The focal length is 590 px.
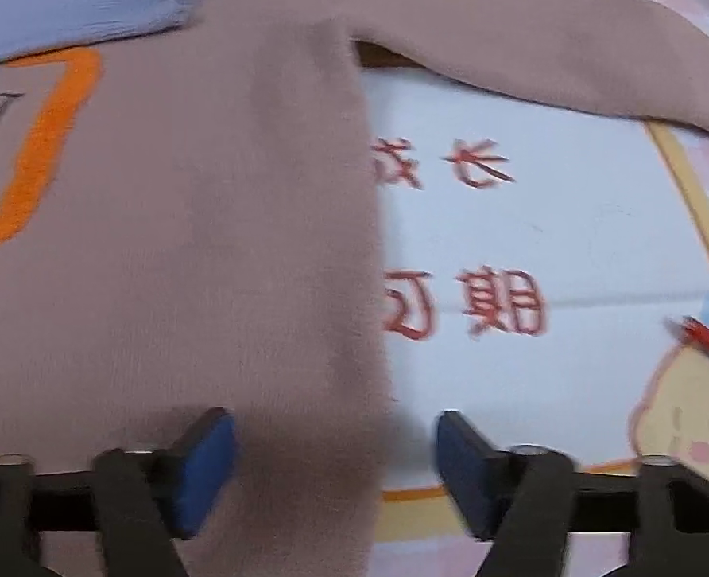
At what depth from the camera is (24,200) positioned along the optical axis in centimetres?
20.5

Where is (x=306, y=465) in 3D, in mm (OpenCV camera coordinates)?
(-13, 49, 159)

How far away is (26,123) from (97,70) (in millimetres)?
43

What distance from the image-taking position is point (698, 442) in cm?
17.2

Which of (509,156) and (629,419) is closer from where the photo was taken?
(629,419)

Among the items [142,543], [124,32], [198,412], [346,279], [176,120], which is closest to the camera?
[142,543]

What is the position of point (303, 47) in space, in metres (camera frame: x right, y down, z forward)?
(-0.022, -0.106, 0.246)

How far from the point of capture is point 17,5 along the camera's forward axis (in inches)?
10.81

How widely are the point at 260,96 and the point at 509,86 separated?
11.2cm

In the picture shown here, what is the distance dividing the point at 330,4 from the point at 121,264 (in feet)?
0.567

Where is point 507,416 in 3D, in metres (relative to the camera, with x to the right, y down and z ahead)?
(0.047, 0.039, 0.176)

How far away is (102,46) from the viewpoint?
0.259 m

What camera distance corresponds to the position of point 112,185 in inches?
8.27

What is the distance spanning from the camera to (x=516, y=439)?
173mm

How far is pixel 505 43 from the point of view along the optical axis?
10.86 inches

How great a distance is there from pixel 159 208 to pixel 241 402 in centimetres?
8.1

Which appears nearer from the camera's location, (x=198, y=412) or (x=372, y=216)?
(x=198, y=412)

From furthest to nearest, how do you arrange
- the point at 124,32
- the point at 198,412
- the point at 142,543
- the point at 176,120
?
1. the point at 124,32
2. the point at 176,120
3. the point at 198,412
4. the point at 142,543

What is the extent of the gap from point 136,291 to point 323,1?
181 millimetres

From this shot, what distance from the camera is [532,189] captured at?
8.93 inches

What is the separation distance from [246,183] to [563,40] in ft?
0.619

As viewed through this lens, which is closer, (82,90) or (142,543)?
(142,543)

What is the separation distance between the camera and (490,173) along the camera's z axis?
0.755ft
